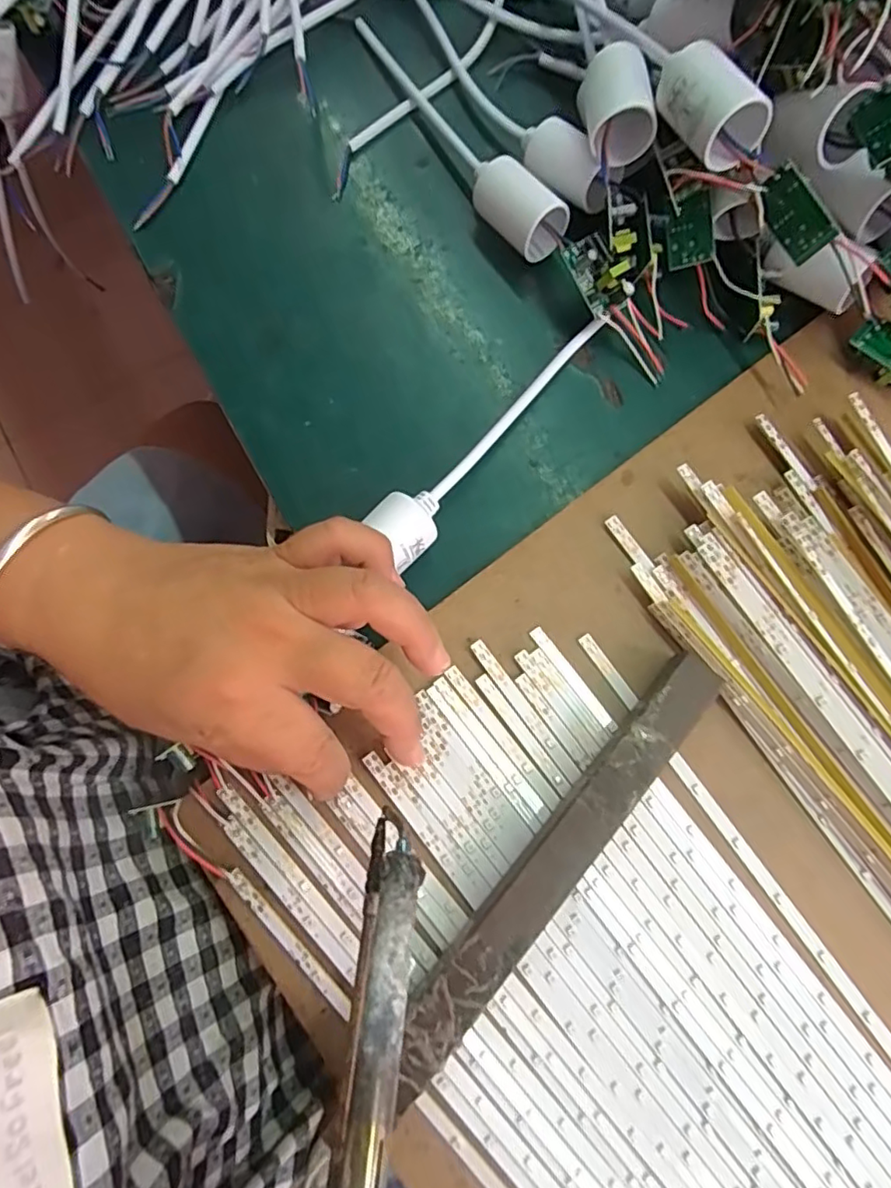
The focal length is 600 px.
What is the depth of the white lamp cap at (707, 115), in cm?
24.4
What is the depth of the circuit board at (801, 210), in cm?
25.7
